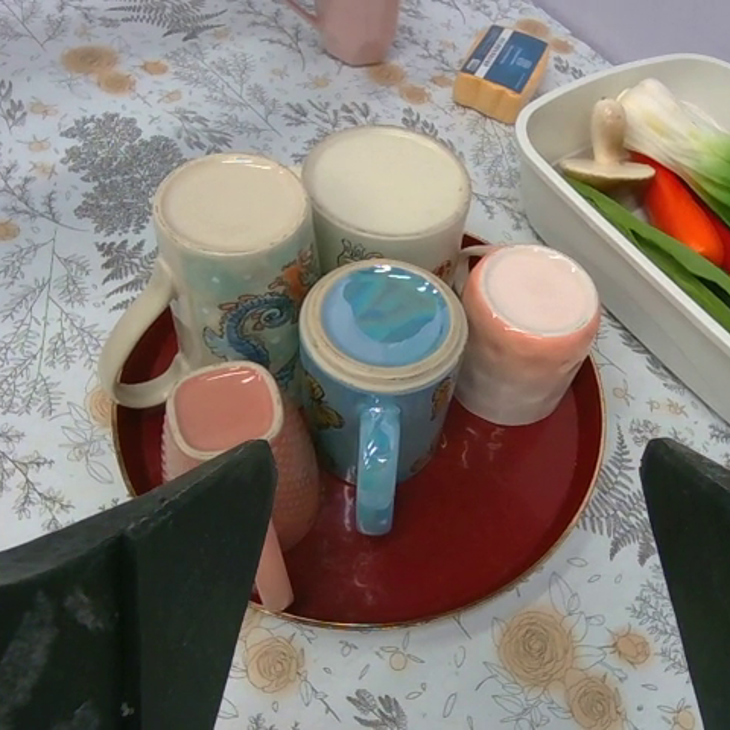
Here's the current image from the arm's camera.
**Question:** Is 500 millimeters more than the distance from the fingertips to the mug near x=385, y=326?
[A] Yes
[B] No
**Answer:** [A] Yes

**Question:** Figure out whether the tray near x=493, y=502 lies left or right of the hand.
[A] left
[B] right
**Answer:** [B] right

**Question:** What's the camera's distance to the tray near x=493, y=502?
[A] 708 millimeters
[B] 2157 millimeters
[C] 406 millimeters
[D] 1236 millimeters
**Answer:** [C] 406 millimeters

